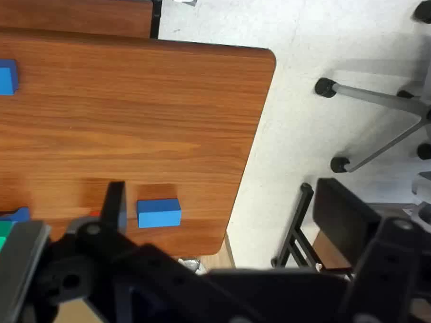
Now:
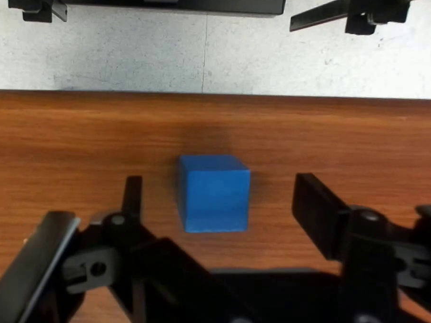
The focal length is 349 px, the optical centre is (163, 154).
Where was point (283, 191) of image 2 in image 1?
[44, 78]
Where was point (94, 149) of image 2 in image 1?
out of view
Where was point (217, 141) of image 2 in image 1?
[6, 52]
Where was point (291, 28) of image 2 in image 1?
out of view
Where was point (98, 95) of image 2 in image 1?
out of view
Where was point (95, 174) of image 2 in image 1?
out of view
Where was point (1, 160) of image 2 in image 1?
out of view
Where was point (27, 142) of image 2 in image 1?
out of view
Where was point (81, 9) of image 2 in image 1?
out of view
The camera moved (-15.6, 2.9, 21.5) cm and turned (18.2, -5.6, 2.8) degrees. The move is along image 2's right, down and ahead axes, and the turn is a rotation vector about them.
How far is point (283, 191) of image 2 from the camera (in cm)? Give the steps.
In image 1: (44, 78)
Lens distortion: small
Corrected for the turn = (44, 78) rotated by (-18.2, 5.6, -2.8) degrees = (82, 196)
Parallax in x = 82 - 283 = -201 px
Pixels from centre = 82 - 163 = -81 px
Depth = (focal length * move right - pixels from centre * move ahead) / parallax = (349 * (-15.6) - (-81) * 21.5) / (-201) = (-5444.4 - (-1741.5)) / (-201) = -3702.9 / (-201) = 18.4 cm
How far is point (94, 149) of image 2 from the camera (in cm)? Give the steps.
In image 1: out of view, so can't triangulate
Estimated depth ~ 17.4 cm
